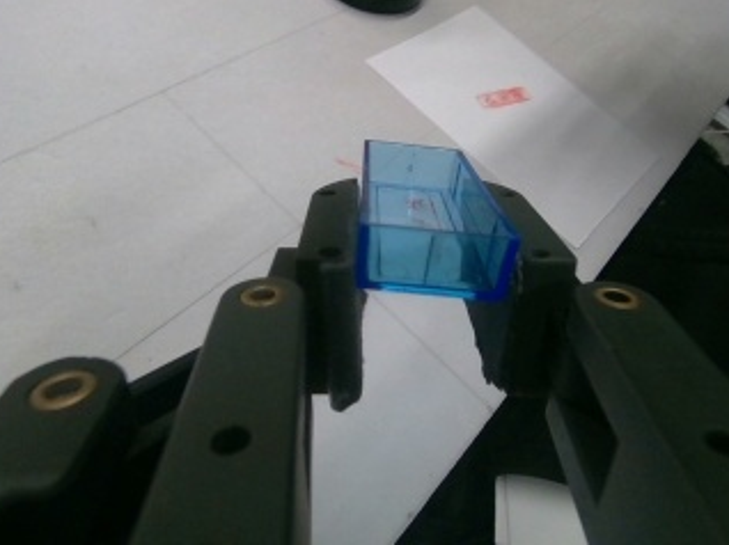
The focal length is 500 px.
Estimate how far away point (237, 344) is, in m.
0.07
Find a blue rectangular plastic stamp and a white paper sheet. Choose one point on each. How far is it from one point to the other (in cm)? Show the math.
Blue rectangular plastic stamp: pixel (436, 234), depth: about 8.8 cm
White paper sheet: pixel (558, 149), depth: about 27.2 cm
Gap in the image plane: about 10.8 cm
Depth gap = 27.2 - 8.8 = 18.4 cm
Total distance = sqrt(gap in the image plane^2 + depth gap^2) = sqrt(10.8^2 + 18.4^2) = 21.3 cm
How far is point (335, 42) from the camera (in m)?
0.27
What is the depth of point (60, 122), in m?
0.20
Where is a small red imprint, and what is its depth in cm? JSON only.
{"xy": [514, 95], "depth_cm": 28.5}
